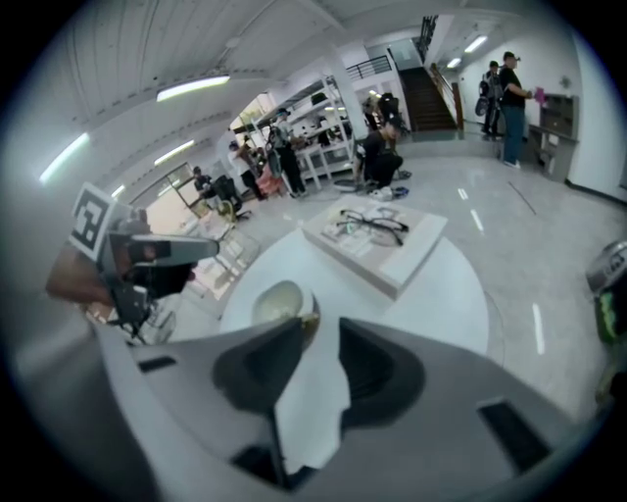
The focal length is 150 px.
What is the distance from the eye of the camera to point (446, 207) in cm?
114.5

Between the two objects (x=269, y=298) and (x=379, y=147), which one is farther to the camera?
(x=379, y=147)

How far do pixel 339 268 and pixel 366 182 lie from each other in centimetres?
214.1

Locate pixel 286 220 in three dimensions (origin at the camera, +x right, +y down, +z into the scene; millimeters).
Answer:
(-515, -408, 2265)

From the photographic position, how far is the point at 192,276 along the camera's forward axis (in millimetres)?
178

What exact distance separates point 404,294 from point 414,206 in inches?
59.71

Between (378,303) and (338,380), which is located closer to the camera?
(338,380)

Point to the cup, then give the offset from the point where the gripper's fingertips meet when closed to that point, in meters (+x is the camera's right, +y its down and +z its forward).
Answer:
(278, 302), offset (-0.046, 0.021, 0.073)

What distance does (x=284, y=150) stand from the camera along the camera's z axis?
211.4 cm

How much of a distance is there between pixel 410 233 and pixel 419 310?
11.7 centimetres

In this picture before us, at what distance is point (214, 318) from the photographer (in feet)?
4.263

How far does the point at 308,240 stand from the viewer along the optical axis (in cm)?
37.0

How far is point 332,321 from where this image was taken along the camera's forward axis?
197 millimetres

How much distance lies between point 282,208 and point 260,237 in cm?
86.2

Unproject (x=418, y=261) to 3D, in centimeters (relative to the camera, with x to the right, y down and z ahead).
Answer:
(13.8, 2.1, 17.9)

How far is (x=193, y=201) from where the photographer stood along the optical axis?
14.541ft

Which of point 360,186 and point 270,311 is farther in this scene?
point 360,186

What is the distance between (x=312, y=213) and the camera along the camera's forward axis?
208.2 centimetres
